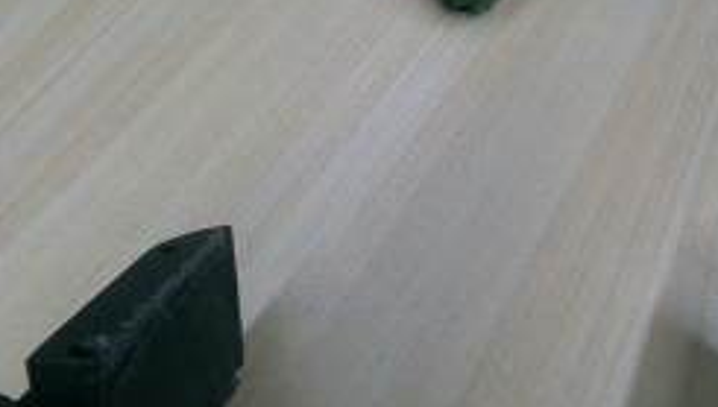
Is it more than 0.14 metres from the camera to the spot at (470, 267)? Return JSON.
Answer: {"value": false}
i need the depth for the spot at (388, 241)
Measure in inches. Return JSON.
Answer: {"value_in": 4.5}
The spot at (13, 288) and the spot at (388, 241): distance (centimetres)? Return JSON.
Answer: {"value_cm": 6.6}
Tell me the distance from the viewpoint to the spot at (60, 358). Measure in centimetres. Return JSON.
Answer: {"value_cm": 6.1}
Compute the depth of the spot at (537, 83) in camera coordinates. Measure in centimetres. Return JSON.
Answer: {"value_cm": 12.9}
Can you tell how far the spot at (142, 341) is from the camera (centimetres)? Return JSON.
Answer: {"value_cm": 6.7}
